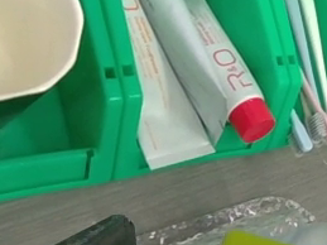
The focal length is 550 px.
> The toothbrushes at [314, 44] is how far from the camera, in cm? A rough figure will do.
Approximately 45 centimetres
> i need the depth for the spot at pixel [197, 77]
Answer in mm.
Approximately 365 millimetres
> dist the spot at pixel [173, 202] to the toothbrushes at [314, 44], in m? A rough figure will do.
Approximately 0.18 metres
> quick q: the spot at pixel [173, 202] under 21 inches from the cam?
Yes
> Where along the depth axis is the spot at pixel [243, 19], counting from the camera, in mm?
Approximately 398 millimetres
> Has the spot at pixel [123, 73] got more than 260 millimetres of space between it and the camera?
Yes
